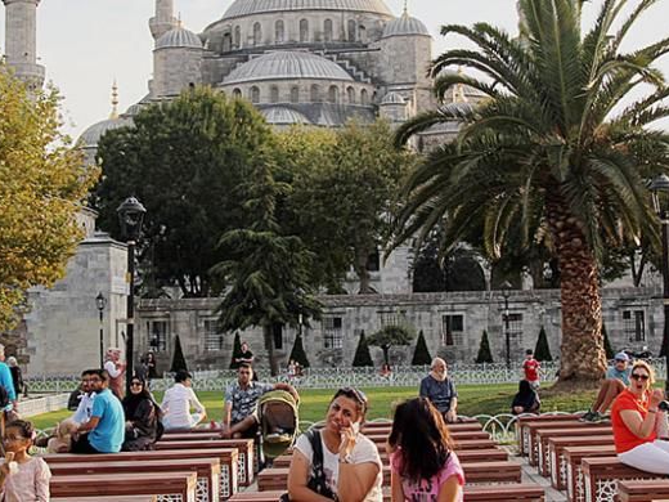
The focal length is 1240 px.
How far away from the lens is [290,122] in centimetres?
6958

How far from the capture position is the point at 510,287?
165ft

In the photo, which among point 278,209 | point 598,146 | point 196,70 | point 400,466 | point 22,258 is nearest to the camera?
point 400,466

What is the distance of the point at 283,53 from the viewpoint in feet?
252

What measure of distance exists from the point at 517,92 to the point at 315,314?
763 inches

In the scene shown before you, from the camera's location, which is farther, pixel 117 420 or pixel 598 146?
pixel 598 146

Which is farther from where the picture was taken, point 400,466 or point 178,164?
point 178,164

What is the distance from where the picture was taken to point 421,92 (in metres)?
78.6

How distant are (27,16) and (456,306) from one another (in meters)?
24.9

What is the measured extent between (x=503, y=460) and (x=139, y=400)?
3.75 m

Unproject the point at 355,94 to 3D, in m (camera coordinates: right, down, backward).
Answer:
(1.33, -9.76, -77.43)

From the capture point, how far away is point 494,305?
137 feet

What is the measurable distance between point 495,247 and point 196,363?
2406 cm

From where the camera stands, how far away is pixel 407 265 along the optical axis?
2256 inches

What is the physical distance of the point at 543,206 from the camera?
20.3 meters

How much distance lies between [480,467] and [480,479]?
8 centimetres

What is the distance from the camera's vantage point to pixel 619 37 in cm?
1929

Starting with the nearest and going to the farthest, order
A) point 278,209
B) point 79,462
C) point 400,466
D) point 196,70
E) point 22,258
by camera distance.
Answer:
point 400,466 → point 79,462 → point 22,258 → point 278,209 → point 196,70

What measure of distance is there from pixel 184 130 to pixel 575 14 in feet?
103

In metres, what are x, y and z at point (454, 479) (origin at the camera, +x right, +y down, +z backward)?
(0.55, 1.05, -5.70)

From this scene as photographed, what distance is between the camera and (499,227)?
19.5 meters

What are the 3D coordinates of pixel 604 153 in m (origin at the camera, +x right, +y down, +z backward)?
(4.03, -1.45, -18.54)

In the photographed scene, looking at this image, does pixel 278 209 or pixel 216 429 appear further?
pixel 278 209
